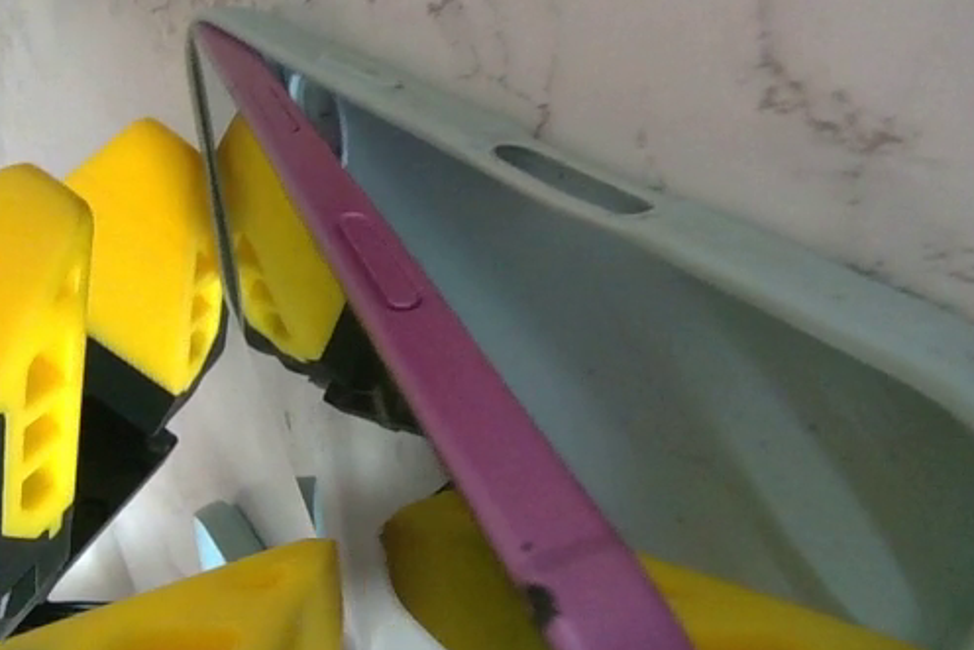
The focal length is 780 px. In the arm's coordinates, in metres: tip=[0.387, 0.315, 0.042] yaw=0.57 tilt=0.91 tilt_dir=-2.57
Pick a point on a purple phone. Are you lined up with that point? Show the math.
Purple phone: pixel (556, 572)
Where the gripper would land, going straight down: (592, 506)
Error right in the image ~ 0.028 m (as if seen from straight overhead; perspective puts the point's pixel left of the landing spot)
Error up in the image ~ 0.031 m (as if seen from straight overhead; perspective puts the point's pixel below the landing spot)
Image right, in the arm's axes = (cos(yaw), sin(yaw)) = (cos(0.57), sin(0.57)) = (0.842, 0.540)
Image up, in the arm's axes = (-sin(yaw), cos(yaw)) = (-0.540, 0.842)
Move = error right * image right + error up * image up = 0.028 * (0.842, 0.540) + 0.031 * (-0.540, 0.842) = (0.007, 0.041) m
Goal = tip + move = (0.387, 0.315) + (0.007, 0.041) = (0.394, 0.356) m
Distance to move = sqrt(0.007**2 + 0.041**2) = 0.042 m
Lined up (within 0.02 m)? 0.042 >= 0.02, so no
